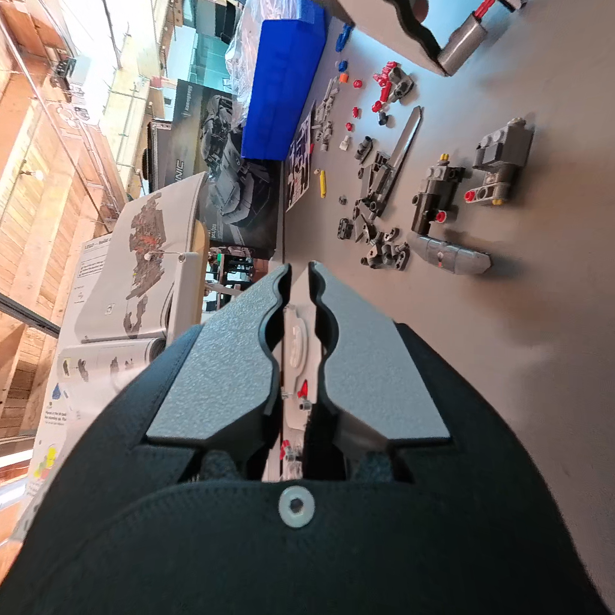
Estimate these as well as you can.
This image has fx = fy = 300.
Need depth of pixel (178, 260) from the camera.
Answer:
0.372 m
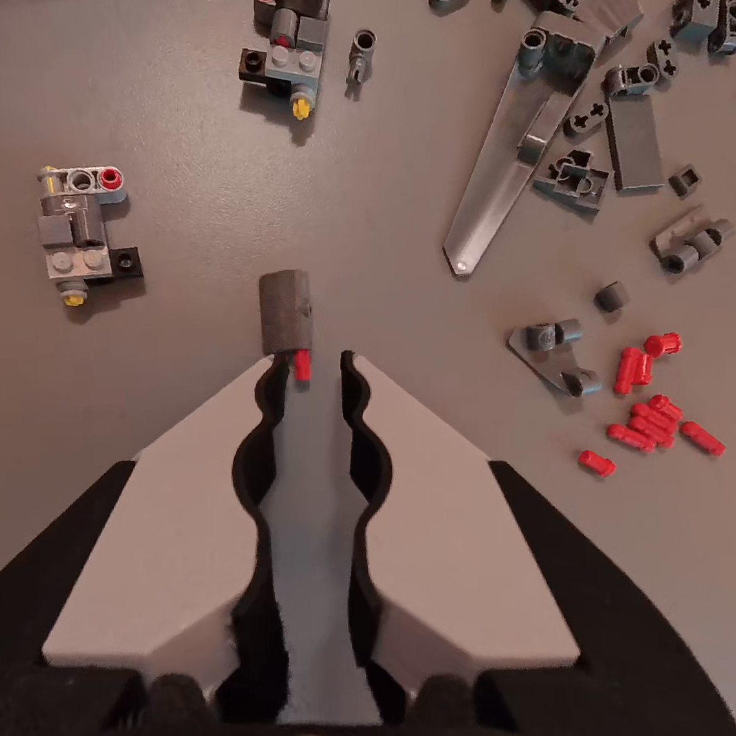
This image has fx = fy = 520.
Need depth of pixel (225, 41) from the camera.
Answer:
0.170 m
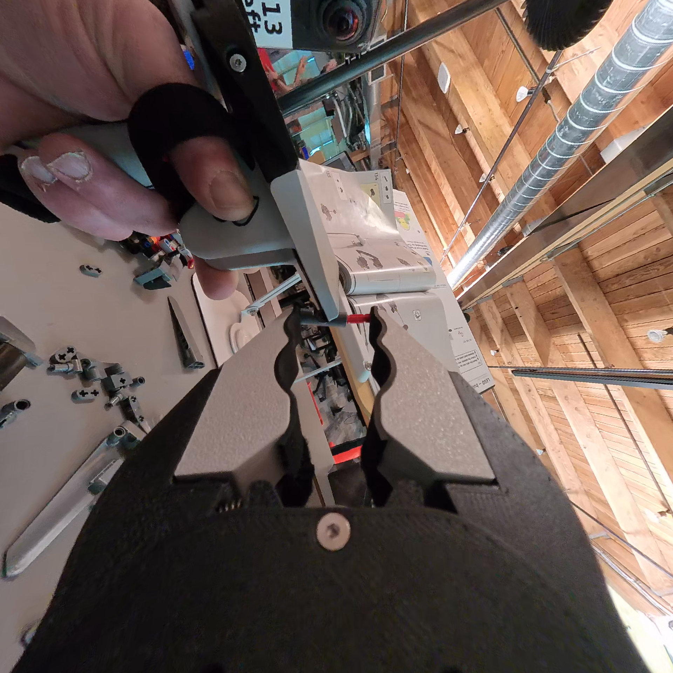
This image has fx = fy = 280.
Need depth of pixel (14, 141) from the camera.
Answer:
0.116 m
